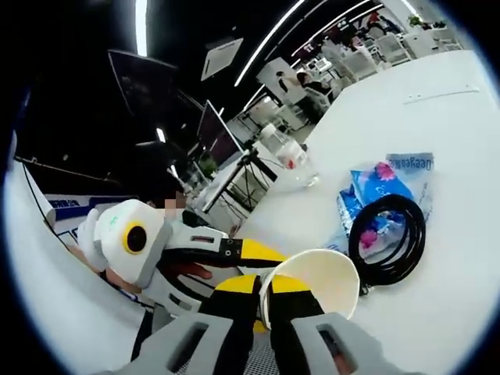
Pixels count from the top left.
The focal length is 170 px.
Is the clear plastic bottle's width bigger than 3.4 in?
no
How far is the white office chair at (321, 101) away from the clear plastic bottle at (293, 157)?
111.8 in
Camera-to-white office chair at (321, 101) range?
96.2 in
